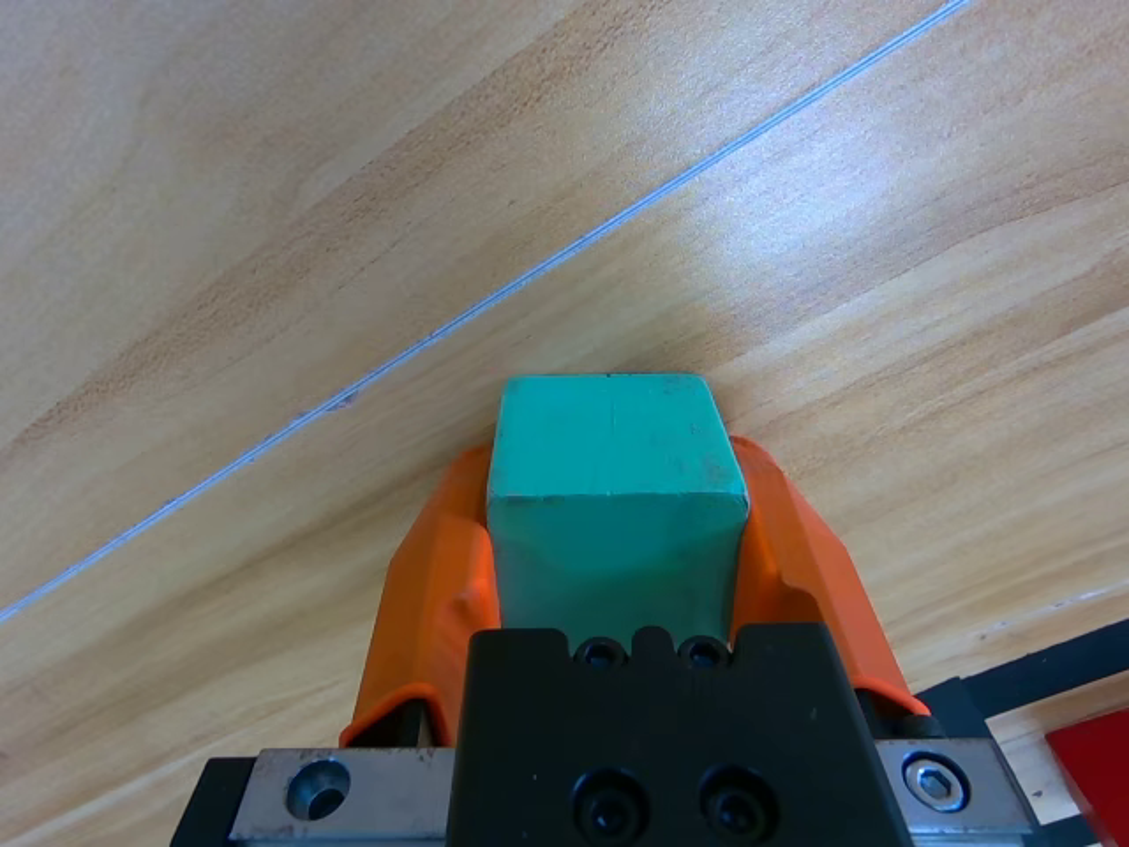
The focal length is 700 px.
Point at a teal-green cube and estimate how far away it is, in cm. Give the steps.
Location: (609, 479)
Edge pixels: (487, 511), (747, 511)
Apparent span = 747 - 487 = 260 px
Real span ≈ 4.0 cm
Distance from the camera = focal length × real span / apparent span = 700 × 4.0 / 260 = 10.8 cm
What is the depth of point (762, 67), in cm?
11.1
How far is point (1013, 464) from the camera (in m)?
0.149
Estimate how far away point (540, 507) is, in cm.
10.7
